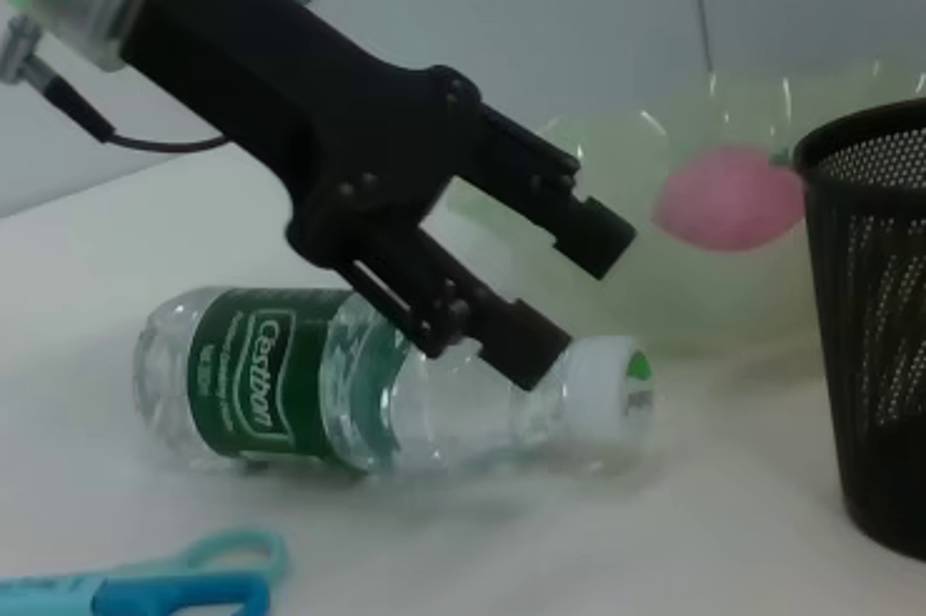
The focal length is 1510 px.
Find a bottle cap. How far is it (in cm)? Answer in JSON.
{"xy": [606, 376], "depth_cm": 45.7}
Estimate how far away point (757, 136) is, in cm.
68.4
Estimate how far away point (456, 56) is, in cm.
91.8
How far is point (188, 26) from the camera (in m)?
0.407
